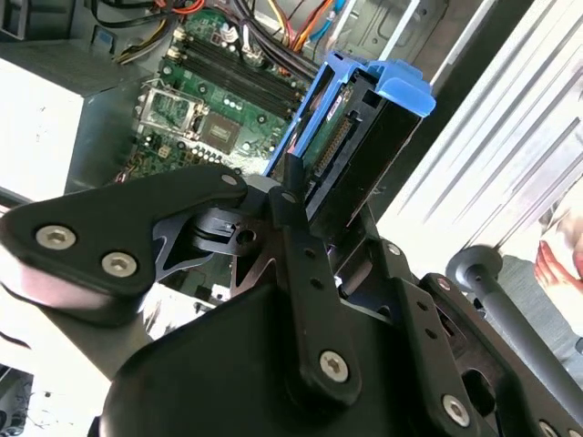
How far off is the processor chip @ (219, 132) from whoever took this picture? In centimetres, please.
43.5
In the real world, how wide is the processor chip @ (219, 132)? In centimetres, please.
4.3
